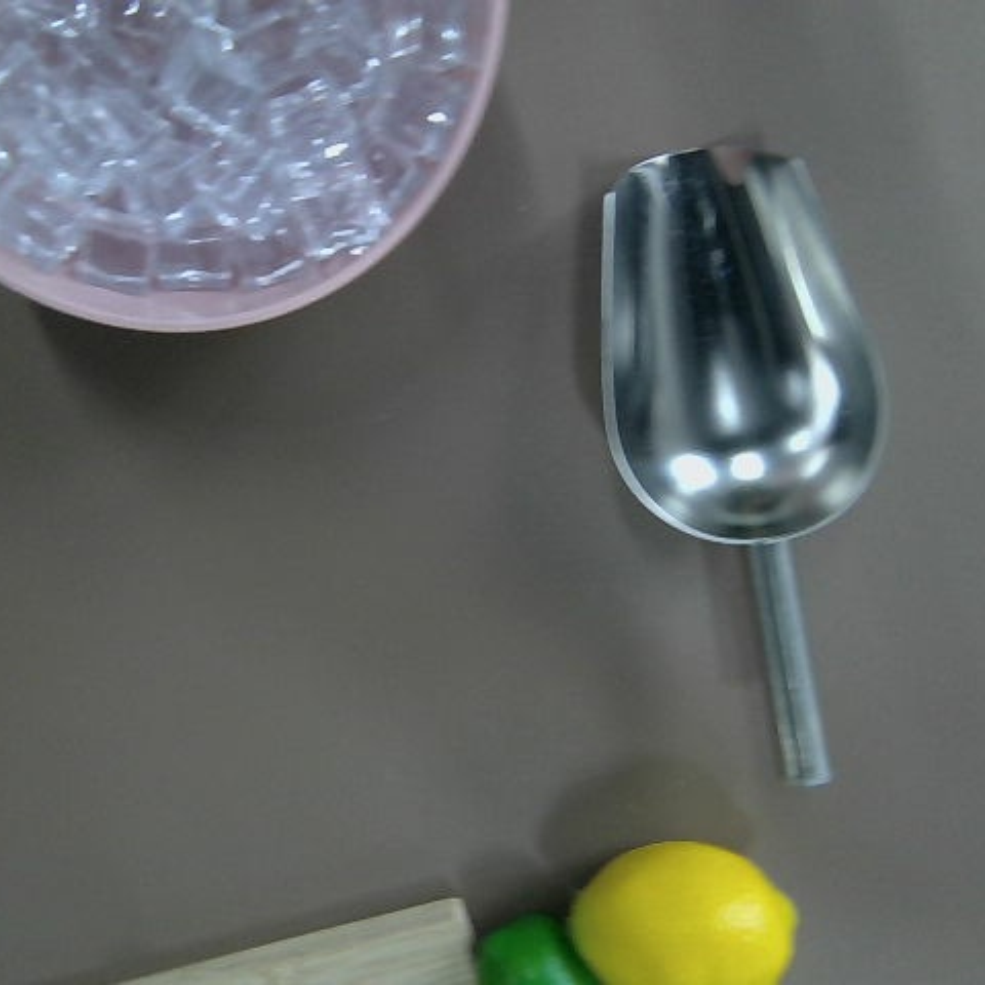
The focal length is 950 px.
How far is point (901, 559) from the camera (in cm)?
39.8
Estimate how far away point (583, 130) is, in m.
0.366
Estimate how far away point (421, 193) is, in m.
0.291
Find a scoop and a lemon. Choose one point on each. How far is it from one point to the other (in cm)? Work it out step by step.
Scoop: at (743, 378), depth ≈ 35.9 cm
Lemon: at (674, 912), depth ≈ 37.8 cm
Offset in the image plane ≈ 21.1 cm
Depth offset = 37.8 − 35.9 = 1.9 cm
Total distance = √(offset in the image plane² + depth offset²) = √(21.1² + 1.9²) = 21.2 cm
